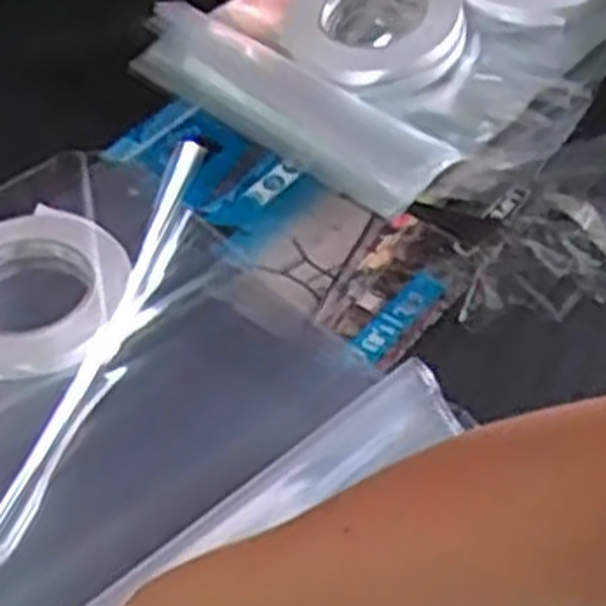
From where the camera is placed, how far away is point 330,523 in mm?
395

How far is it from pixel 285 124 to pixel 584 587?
479 millimetres

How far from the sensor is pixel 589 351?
25.39 inches

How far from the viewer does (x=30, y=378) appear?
65.9 centimetres

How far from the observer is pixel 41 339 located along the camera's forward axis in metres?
0.67

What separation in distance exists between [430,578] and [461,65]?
0.51m

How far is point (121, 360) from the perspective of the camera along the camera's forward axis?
66.4 centimetres

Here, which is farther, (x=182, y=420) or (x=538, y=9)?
(x=538, y=9)

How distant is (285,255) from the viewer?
705 millimetres

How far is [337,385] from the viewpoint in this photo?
629 mm

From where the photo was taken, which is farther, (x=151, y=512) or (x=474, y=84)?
(x=474, y=84)

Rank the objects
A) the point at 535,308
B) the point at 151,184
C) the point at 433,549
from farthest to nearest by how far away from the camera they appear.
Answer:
the point at 151,184, the point at 535,308, the point at 433,549

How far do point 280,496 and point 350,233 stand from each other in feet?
0.66

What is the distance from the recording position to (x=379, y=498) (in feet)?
1.26

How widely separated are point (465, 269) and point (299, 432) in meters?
0.16

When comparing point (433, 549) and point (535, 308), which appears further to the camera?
point (535, 308)

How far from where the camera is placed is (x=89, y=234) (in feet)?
2.33

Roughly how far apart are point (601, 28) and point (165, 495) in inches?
19.59

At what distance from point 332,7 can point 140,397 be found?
1.142 ft

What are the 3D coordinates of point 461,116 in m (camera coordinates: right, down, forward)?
(0.114, -0.135, 0.791)

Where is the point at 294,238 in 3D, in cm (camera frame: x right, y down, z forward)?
(-0.6, -4.1, 71.2)

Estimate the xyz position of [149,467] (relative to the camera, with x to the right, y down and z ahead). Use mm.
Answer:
(-83, 89, 615)

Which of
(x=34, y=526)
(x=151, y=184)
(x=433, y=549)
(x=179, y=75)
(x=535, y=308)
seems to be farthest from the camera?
(x=179, y=75)
